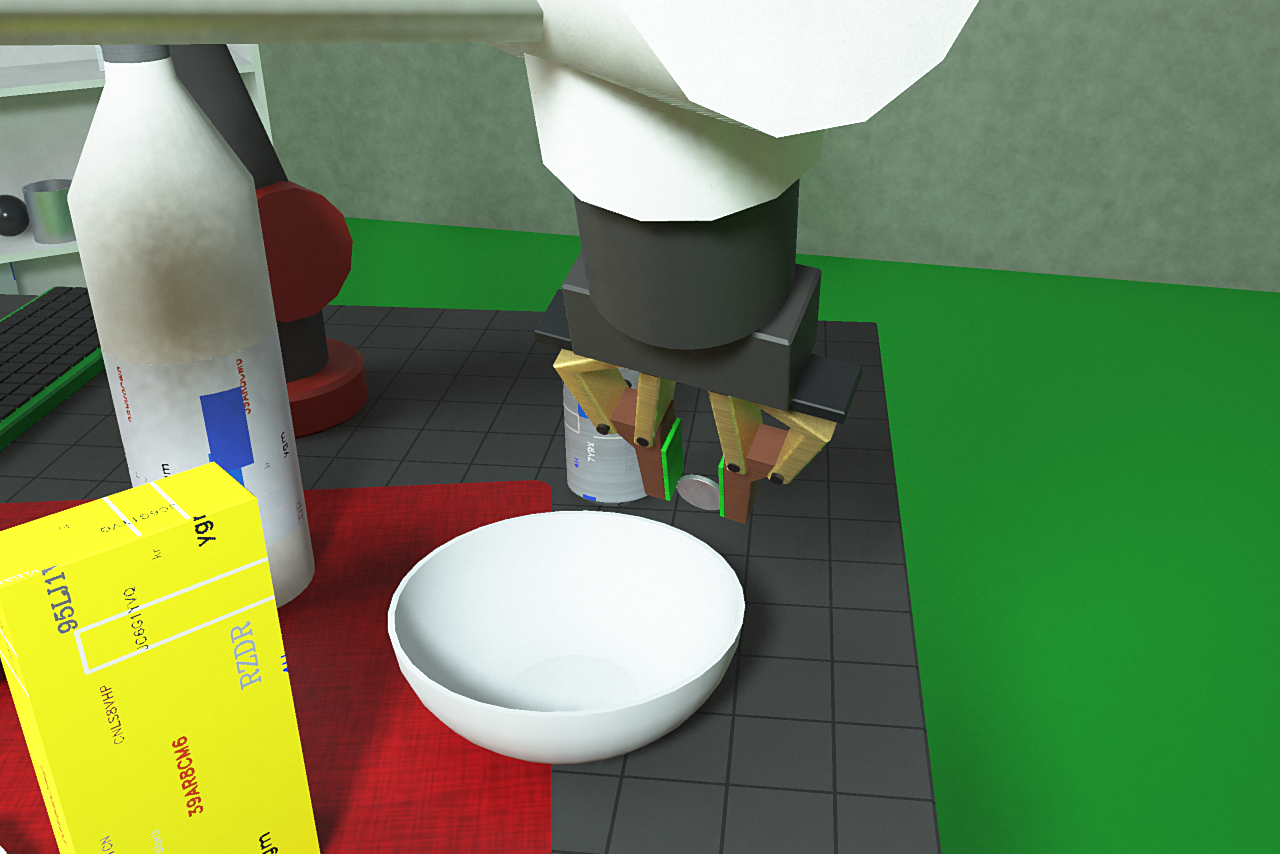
**camera to the bottle at (186, 299) distance pls
a) 22.5 centimeters b) 36.6 centimeters c) 59.5 centimeters**
c

**Is the coin at (699, 491) or is the bowl at (567, 633) the farther one from the camera?
a) the coin b) the bowl**
b

**Say the depth of pixel (169, 720).
a) 84.4 centimeters b) 159.5 centimeters c) 44.7 centimeters**
c

**Not the pixel distance, the real one: how far is the bottle at (186, 299) from the bowl at (567, 633)?
a) 25.6 centimeters b) 7.0 centimeters c) 13.4 centimeters**
a

**Compute the depth of pixel (803, 312) in camera coordinates.
a) 48.9 centimeters b) 34.8 centimeters**
b

**Tell me if pixel (903, 0) is nearer to the camera than 10 centimeters.
a) No b) Yes**
a

